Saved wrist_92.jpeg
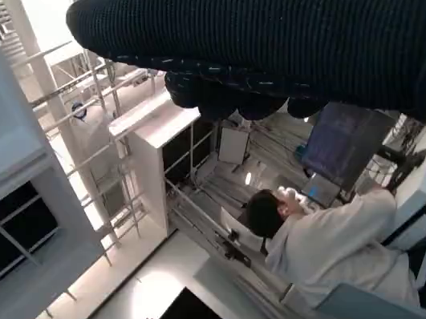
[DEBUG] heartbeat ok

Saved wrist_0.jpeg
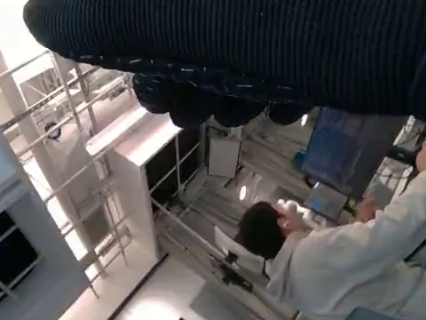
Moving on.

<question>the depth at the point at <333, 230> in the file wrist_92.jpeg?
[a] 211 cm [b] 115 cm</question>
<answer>b</answer>
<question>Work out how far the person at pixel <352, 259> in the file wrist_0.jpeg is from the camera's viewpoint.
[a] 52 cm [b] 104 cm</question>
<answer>b</answer>
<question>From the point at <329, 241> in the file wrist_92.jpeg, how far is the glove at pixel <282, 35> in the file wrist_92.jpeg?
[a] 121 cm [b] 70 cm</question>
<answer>a</answer>
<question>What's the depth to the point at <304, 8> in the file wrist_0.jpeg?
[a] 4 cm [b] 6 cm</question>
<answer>b</answer>
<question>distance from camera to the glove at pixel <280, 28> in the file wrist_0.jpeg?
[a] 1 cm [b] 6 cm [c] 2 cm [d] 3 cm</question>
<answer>b</answer>
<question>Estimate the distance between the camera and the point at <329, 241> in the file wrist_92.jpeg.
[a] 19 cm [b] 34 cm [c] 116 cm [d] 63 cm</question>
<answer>c</answer>
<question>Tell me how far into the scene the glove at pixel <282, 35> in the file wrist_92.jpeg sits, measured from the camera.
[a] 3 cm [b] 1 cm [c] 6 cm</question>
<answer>c</answer>
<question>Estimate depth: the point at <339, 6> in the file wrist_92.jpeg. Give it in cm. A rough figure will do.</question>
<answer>6 cm</answer>
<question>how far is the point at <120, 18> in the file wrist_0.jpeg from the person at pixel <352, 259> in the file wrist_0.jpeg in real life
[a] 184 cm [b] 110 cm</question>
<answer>b</answer>
